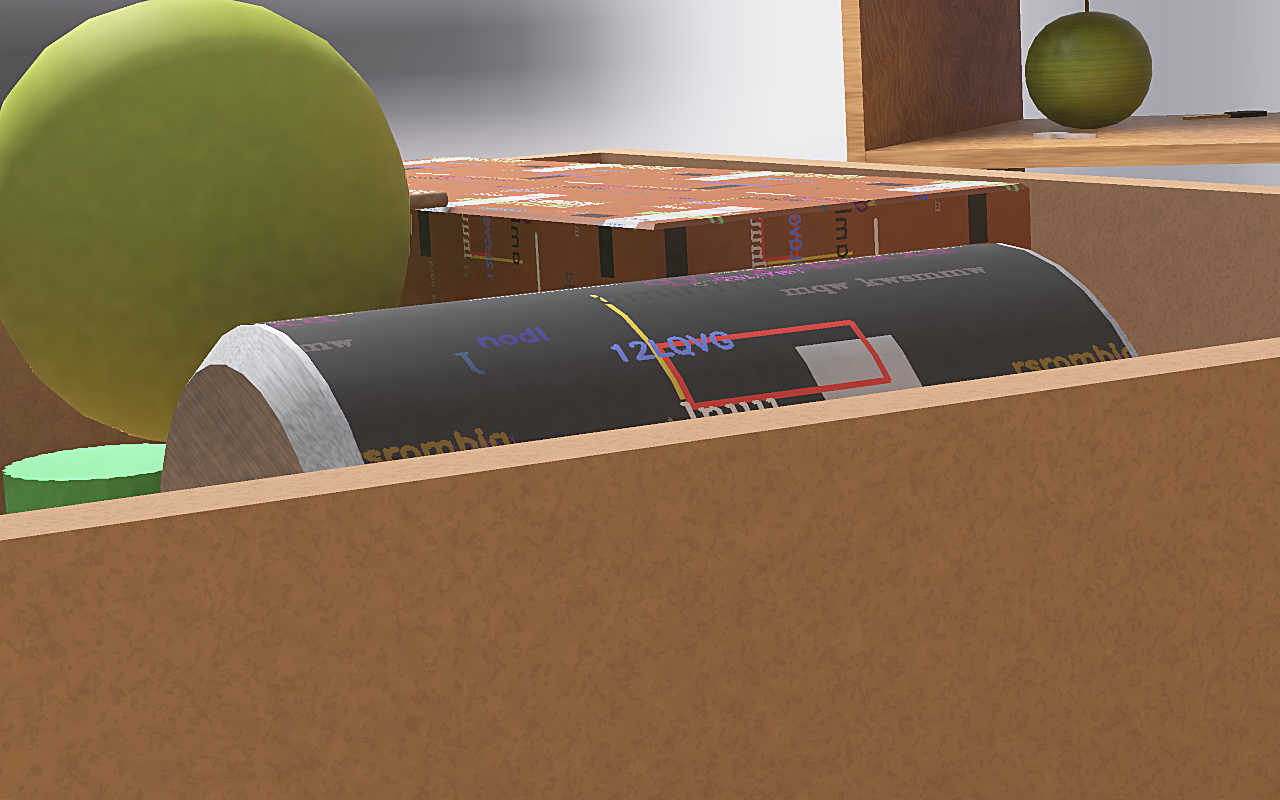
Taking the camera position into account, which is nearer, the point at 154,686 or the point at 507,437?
the point at 154,686

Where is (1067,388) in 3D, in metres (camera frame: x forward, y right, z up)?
(0.227, 0.038, 0.001)

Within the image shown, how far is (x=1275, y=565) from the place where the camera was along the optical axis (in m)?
0.241

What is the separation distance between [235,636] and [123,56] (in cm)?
19.6

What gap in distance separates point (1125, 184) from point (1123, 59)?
1210mm

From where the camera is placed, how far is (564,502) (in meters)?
0.205

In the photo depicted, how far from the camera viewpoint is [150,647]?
0.625 feet

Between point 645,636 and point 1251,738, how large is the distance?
2.64 inches

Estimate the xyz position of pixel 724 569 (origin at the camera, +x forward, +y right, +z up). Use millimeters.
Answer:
(213, 7, -14)

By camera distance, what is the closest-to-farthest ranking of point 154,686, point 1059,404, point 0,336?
point 154,686 → point 1059,404 → point 0,336

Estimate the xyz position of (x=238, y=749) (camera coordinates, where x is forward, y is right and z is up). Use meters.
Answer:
(0.195, -0.031, -0.027)

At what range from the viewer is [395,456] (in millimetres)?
267

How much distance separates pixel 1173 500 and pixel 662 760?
0.056 m

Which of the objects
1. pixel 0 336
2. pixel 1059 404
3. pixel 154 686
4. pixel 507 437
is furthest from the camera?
pixel 0 336

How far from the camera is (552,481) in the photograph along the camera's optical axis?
0.204 m

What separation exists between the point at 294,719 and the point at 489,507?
22mm

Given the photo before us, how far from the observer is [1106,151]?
148.4 cm

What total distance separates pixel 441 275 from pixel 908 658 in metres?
0.209

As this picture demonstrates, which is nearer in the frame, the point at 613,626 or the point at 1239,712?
the point at 613,626

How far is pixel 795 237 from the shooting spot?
0.378m

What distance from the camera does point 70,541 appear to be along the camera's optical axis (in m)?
0.187

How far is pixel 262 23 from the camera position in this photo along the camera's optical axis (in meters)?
0.384
